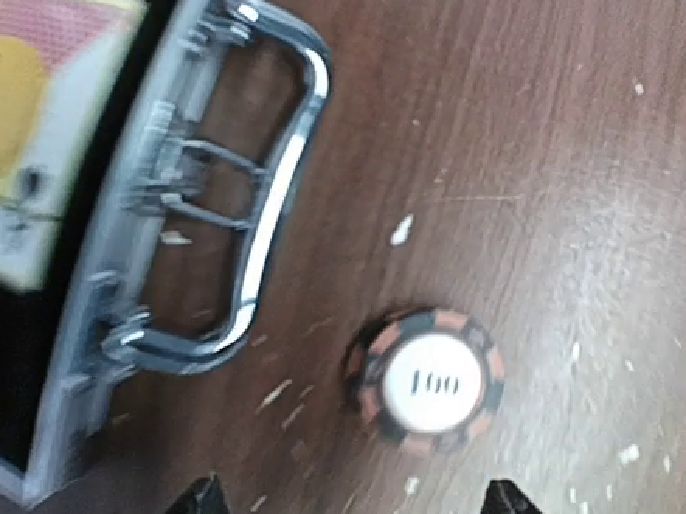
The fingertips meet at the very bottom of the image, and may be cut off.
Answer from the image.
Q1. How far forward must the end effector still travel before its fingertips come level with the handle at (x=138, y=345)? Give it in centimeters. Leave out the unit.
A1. 4

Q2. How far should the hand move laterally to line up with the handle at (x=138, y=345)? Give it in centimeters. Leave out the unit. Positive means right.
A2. -6

